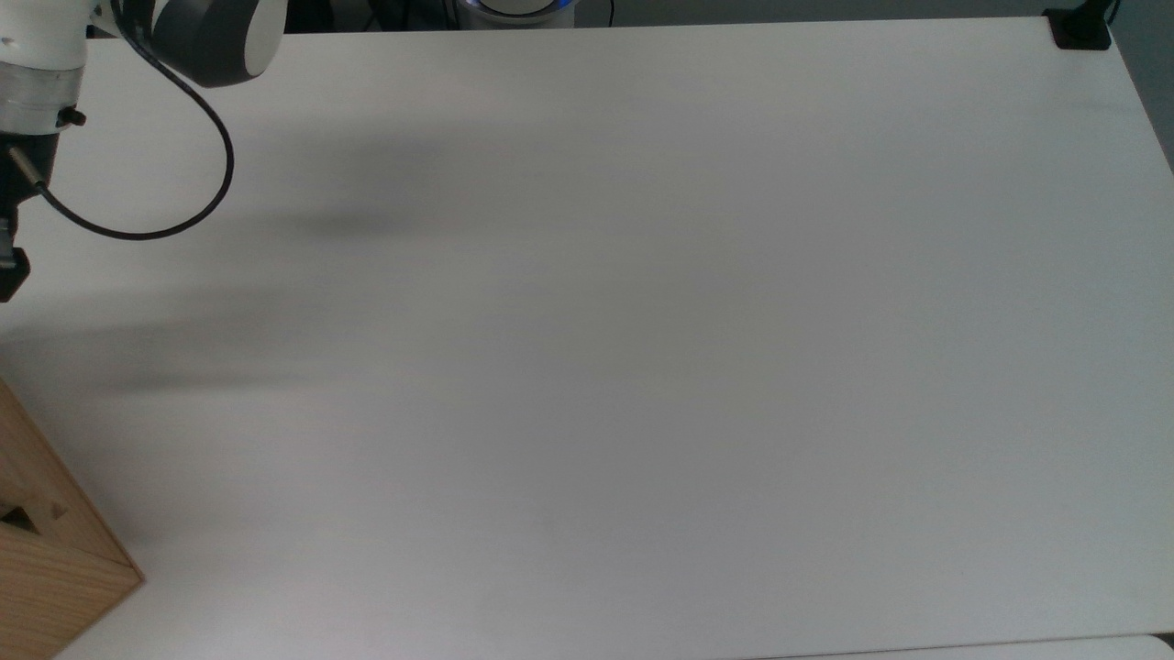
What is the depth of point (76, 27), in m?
0.522
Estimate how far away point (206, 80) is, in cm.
59.5
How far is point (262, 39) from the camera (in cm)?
58.3
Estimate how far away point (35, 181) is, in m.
0.563
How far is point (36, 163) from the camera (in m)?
0.557
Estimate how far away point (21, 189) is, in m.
0.557
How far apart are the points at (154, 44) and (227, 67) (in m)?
0.050
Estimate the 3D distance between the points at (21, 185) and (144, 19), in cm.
14.0
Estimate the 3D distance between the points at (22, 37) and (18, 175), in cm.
9.9
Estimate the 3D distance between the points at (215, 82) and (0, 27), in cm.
13.3
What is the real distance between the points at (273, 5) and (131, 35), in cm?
10.0
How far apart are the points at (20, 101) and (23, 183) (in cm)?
6.5
